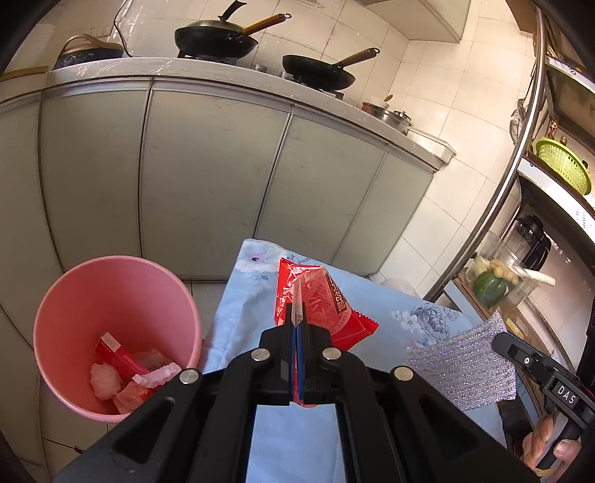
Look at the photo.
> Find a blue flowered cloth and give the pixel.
(372, 308)
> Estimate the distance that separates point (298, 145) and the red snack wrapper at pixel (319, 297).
Going straight from point (298, 145) to the red snack wrapper at pixel (319, 297) covers 23.9 in.
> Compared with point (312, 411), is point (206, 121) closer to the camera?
no
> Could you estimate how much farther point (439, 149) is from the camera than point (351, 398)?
Depth-wise, point (439, 149) exceeds point (351, 398) by 28.9 in.
